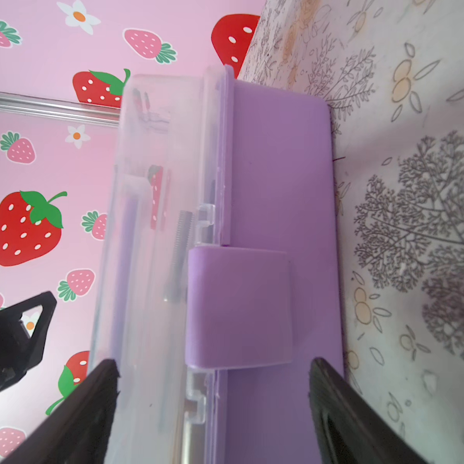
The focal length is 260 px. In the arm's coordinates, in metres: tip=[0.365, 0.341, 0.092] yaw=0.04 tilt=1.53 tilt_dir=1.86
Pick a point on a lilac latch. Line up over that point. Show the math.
Lilac latch: at (240, 304)
Where the gripper would land: (400, 385)
Error right in the image: about 0.001 m
Error up in the image: about 0.027 m
Image right, in the arm's axes = (cos(yaw), sin(yaw)) = (cos(0.04), sin(0.04)) = (0.999, 0.040)
Image up, in the arm's axes = (-sin(yaw), cos(yaw)) = (-0.040, 0.999)
Move = error right * image right + error up * image up = 0.001 * (0.999, 0.040) + 0.027 * (-0.040, 0.999) = (0.000, 0.027) m
New position = tip + move = (0.365, 0.341) + (0.000, 0.027) = (0.365, 0.368) m
Distance to move = sqrt(0.000^2 + 0.027^2) = 0.027 m
Lined up before the move (within 0.02 m)? 0.027 >= 0.02, so no
